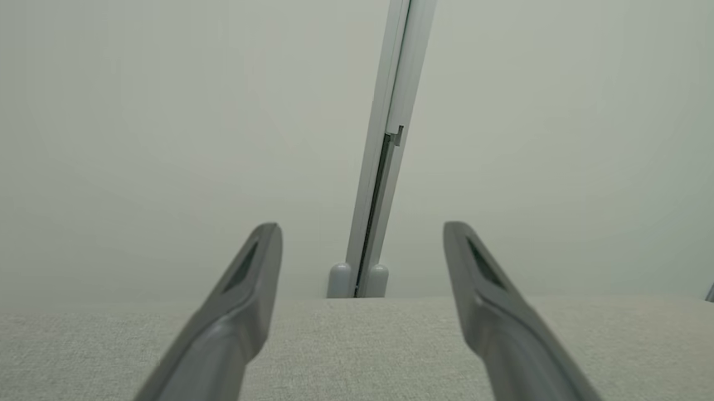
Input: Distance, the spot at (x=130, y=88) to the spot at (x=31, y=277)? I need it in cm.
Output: 32.8
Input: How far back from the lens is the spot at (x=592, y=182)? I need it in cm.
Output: 81.6
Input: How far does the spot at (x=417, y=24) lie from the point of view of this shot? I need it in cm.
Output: 62.3
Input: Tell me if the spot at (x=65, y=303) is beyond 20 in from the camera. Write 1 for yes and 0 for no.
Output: 1
